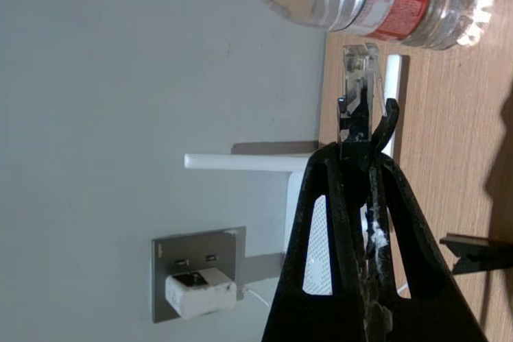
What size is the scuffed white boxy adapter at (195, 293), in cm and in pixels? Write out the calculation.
Physical size: about 7.2 cm
Opposite edges: (166, 299), (236, 285)
Size in the image = sqrt((236 - 166)^2 + (299 - 285)^2) = 71 px
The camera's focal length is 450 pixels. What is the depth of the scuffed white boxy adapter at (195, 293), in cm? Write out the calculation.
Distance from the camera = focal length * physical size / size in the image = 450 * 7.2 / 71 = 45.6 cm
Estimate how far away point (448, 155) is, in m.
0.413
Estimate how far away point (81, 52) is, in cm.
37.7
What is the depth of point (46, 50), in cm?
36.3
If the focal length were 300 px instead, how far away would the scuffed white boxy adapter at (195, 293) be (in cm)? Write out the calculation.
Distance from the camera = focal length * physical size / size in the image = 300 * 7.2 / 71 = 30.4 cm
